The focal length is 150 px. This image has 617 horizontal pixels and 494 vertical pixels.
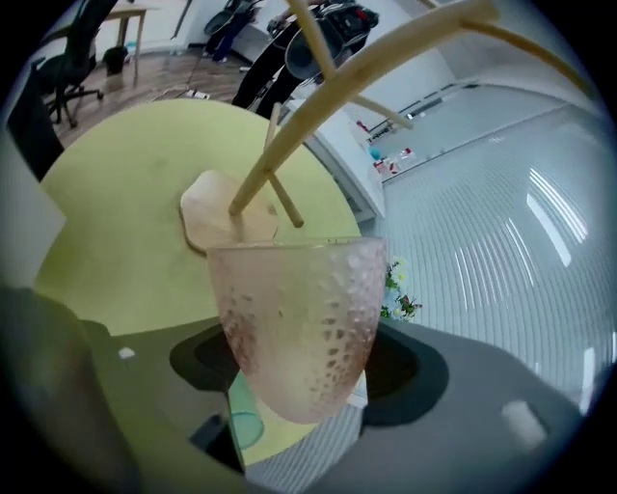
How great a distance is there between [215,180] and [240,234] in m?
0.099

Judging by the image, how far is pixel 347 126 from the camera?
0.710 m

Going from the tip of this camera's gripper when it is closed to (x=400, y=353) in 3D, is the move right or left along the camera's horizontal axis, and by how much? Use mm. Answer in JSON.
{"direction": "right", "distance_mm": 47}

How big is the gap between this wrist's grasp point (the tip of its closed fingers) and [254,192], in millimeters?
138

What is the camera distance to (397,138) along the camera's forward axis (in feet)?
3.444

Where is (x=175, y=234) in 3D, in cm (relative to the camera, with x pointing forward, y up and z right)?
(15.6, 1.2, -17.4)

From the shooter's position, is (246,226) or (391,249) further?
(391,249)

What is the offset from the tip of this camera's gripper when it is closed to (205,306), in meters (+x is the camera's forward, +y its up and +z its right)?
(0.055, -0.030, -0.126)

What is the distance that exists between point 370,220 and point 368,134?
1.686ft

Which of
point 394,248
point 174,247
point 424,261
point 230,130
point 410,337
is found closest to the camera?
point 410,337

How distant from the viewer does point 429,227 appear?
46.8 centimetres

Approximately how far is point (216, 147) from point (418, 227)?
2.318 feet

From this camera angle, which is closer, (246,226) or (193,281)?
(193,281)

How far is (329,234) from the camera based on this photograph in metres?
0.377

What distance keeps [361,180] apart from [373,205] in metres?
0.128

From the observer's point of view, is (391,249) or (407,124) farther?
(391,249)

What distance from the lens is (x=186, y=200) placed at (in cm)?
16.6

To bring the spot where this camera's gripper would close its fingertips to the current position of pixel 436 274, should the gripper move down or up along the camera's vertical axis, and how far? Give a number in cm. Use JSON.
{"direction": "down", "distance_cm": 4.5}

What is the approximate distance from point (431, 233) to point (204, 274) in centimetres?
67.9

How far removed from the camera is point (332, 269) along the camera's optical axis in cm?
4.5

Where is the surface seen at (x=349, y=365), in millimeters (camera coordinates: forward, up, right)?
(54, -56, 20)

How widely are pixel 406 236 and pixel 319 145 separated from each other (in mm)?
499

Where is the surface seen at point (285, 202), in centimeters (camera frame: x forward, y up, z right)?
(11.0, 3.3, -1.6)

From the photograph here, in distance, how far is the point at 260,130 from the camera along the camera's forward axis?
0.310m

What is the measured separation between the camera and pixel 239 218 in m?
0.214

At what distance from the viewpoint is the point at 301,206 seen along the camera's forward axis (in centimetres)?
33.5

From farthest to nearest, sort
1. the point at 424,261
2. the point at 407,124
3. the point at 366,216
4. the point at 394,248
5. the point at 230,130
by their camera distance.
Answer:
the point at 366,216, the point at 394,248, the point at 424,261, the point at 230,130, the point at 407,124
